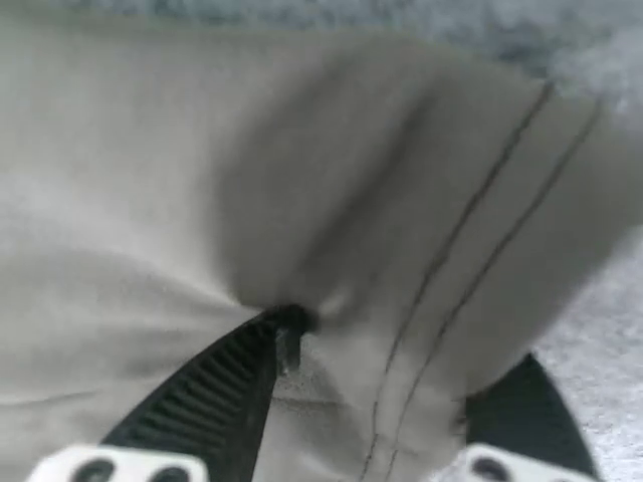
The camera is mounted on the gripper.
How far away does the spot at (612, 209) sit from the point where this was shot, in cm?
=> Approximately 8.8 cm.
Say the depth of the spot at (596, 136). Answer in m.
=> It's about 0.080 m away.
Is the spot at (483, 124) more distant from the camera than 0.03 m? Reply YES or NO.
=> YES
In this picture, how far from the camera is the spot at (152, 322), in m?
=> The spot at (152, 322) sits about 0.132 m away.
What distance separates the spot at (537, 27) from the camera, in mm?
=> I'd estimate 72 mm.
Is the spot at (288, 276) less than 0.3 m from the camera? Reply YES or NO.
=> YES
